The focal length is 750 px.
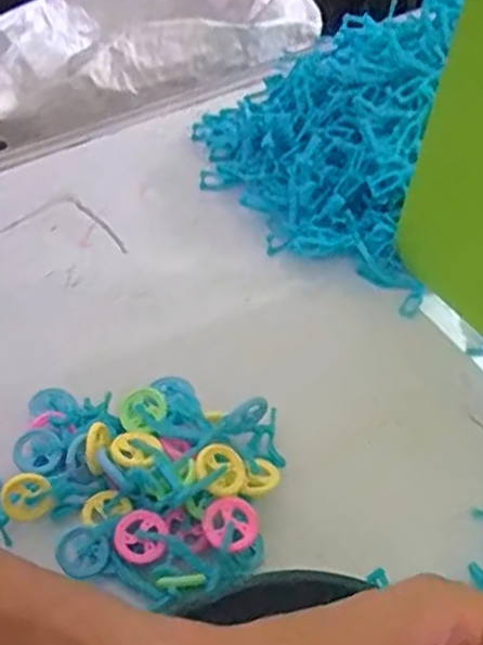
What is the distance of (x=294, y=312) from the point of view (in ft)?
1.799

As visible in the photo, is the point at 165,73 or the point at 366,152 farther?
the point at 165,73

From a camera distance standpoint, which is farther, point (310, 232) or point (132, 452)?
point (310, 232)

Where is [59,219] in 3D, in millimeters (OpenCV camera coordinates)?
(-146, -81, 605)

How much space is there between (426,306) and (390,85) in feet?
0.540

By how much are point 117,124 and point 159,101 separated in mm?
49

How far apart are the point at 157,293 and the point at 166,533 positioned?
209 millimetres

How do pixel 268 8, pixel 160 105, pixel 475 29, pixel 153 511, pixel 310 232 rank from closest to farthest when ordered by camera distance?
pixel 153 511, pixel 475 29, pixel 310 232, pixel 160 105, pixel 268 8

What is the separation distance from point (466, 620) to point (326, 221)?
1.248 ft

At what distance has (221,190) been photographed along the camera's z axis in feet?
2.077

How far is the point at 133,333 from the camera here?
523 mm

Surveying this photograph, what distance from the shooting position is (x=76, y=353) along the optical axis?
51.7 centimetres

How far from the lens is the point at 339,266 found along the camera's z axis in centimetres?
57.3

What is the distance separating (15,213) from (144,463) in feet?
0.949

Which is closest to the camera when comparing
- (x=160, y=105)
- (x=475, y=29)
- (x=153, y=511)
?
(x=153, y=511)

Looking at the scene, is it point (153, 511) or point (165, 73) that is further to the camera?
point (165, 73)

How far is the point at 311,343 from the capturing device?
20.86 inches

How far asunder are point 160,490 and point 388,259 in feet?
0.873

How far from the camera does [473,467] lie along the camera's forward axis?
469 millimetres

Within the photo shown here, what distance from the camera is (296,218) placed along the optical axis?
586 mm

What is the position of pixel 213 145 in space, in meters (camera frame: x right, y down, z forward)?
(-0.025, -0.143, 0.656)

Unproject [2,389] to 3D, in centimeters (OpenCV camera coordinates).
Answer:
(-16.1, 4.4, 49.0)

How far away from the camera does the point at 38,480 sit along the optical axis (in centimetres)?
41.5
